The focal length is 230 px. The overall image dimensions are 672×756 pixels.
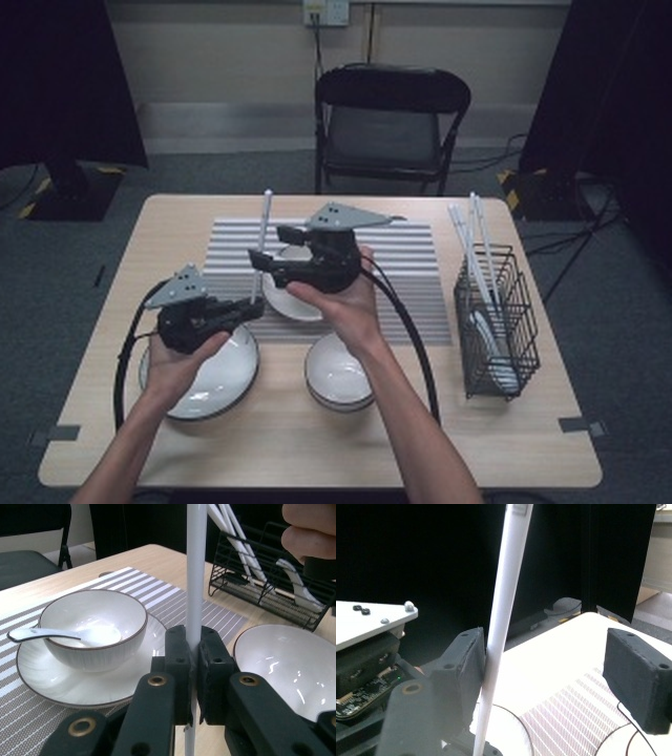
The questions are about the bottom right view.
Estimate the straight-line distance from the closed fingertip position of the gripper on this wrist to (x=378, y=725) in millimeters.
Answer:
109

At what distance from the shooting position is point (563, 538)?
4.785 ft

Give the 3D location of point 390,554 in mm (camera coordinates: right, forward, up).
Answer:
(-504, 1059, 335)

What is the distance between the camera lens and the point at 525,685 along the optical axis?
0.41 metres

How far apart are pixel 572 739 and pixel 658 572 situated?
152.6cm

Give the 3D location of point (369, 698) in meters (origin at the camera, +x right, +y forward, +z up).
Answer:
(-0.086, 0.153, -0.044)

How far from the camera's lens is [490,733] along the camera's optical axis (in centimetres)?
33.4

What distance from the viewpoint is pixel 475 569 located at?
1.26 m

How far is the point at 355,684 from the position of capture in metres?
0.15

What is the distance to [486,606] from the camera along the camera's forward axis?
1.39 m

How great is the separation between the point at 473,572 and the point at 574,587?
2.679ft

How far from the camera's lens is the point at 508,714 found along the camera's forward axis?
0.32 metres

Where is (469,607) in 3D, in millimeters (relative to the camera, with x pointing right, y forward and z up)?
(-198, 1338, 130)

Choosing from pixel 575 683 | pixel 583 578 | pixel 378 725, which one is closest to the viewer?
pixel 378 725

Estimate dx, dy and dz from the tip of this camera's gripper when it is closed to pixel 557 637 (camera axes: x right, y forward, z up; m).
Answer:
(0.106, 0.416, -0.010)

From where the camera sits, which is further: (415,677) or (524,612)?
(524,612)

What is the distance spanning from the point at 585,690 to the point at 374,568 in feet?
3.44

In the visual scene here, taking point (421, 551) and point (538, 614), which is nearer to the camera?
point (421, 551)

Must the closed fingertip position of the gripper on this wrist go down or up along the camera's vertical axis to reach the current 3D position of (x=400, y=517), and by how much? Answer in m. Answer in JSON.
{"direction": "up", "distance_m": 0.493}

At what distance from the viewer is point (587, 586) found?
154.1 centimetres

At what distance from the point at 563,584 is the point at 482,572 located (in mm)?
650

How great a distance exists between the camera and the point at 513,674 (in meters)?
0.45

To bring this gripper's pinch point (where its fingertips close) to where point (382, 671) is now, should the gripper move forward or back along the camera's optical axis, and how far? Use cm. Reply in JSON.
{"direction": "forward", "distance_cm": 5.4}

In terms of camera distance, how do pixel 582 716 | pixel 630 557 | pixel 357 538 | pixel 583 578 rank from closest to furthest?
1. pixel 582 716
2. pixel 357 538
3. pixel 630 557
4. pixel 583 578

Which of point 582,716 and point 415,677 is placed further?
point 582,716

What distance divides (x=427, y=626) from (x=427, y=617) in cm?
4.9

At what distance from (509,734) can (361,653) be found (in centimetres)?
23.8
